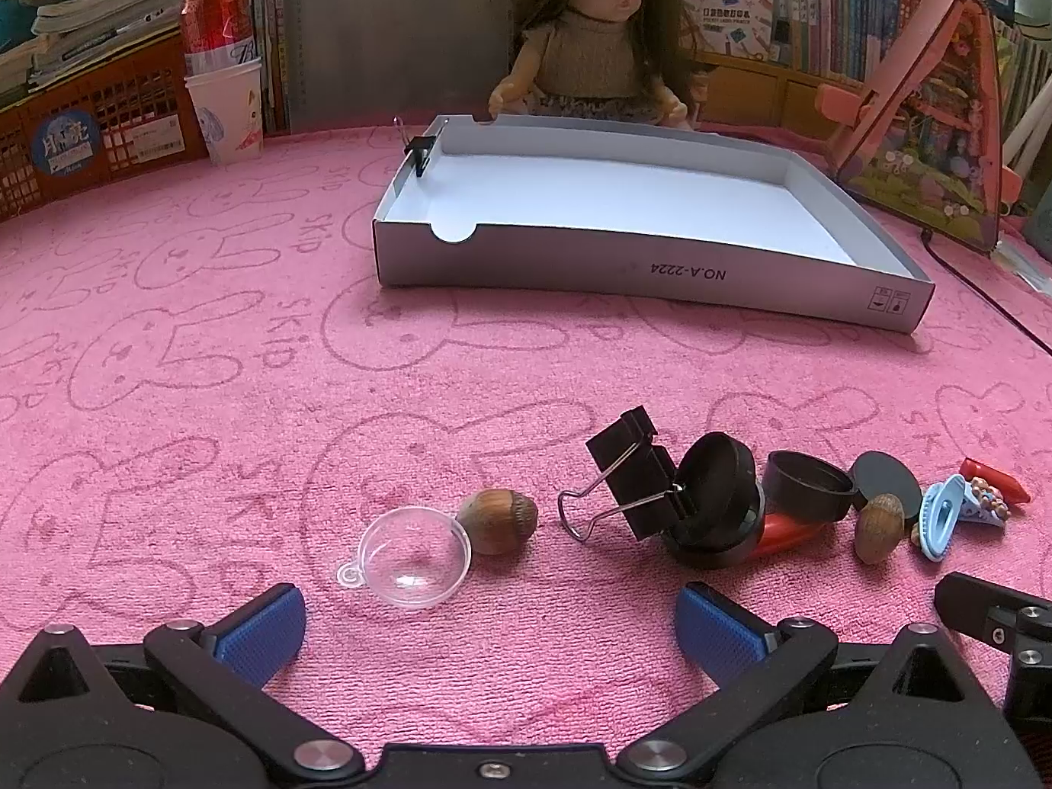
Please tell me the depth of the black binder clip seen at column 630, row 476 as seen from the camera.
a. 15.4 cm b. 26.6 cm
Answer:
a.
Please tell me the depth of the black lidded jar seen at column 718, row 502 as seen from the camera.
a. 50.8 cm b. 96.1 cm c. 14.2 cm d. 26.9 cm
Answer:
c.
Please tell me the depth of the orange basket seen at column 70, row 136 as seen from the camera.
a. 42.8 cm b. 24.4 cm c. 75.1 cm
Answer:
a.
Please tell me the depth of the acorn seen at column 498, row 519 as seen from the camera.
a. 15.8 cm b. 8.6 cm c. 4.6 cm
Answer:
a.
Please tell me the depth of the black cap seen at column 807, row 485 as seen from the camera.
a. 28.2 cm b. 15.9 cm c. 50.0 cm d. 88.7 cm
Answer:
b.
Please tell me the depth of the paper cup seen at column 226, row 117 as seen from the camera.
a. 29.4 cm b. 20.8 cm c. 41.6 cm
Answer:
c.
